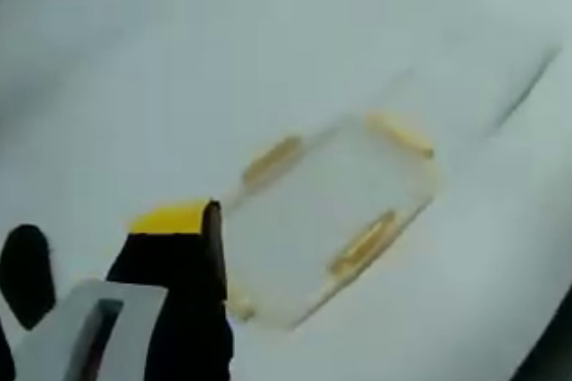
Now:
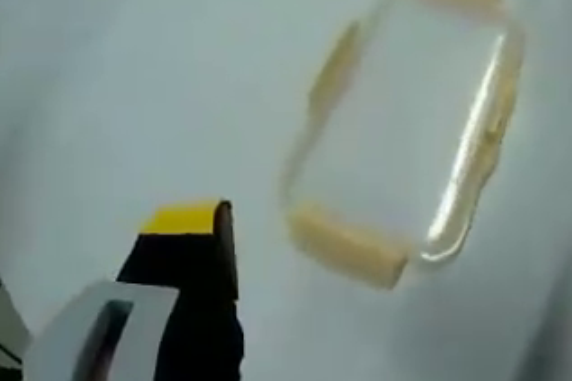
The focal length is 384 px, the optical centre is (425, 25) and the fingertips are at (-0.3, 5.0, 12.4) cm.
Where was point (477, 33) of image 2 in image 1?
[395, 180]
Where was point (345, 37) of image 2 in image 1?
[284, 143]
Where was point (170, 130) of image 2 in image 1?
[151, 149]
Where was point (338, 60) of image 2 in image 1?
[274, 159]
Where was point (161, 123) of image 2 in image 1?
[148, 140]
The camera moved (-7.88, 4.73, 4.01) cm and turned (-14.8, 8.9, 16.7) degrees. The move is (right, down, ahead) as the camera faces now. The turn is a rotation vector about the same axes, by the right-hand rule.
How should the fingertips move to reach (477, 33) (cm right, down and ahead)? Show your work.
In image 1: (395, 180)
Lens distortion: small
Without the rotation = (395, 180) rotated by (14.8, -8.9, -16.7) degrees = (368, 86)
Shift in x = 368 - 477 = -109 px
Pixels from centre = 368 - 425 = -57 px
Depth = (focal length * move right - pixels from centre * move ahead) / shift = (384 * (-7.88) - (-57) * 4.01) / (-109) = (-3025.92 - (-228.57)) / (-109) = -2797.35 / (-109) = 25.7 cm
Right of the camera = (x - centre x) * depth / focal length = (477 - 425) * 25.7 / 384 = 3.5 cm
Down from the camera = (y - centre y) * depth / focal length = (33 - 25) * 25.7 / 384 = 0.5 cm
From the fingertips = (right, down, depth) - fingertips = (3.5, 0.5, 25.7) - (-0.3, 5.0, 12.4) = (3.8, -4.5, 13.3) cm
Between the fingers? no
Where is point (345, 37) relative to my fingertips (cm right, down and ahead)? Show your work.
In image 1: (284, 143)
Lens distortion: too large to triangulate
Depth by eye ~ 23.2 cm
Right of the camera = (x - centre x) * depth / focal length = (345 - 425) * 23.2 / 384 = -4.8 cm
Down from the camera = (y - centre y) * depth / focal length = (37 - 25) * 23.2 / 384 = 0.7 cm
From the fingertips = (right, down, depth) - fingertips = (-4.8, 0.7, 23.2) - (-0.3, 5.0, 12.4) = (-4.5, -4.3, 10.8) cm
Between the fingers? no
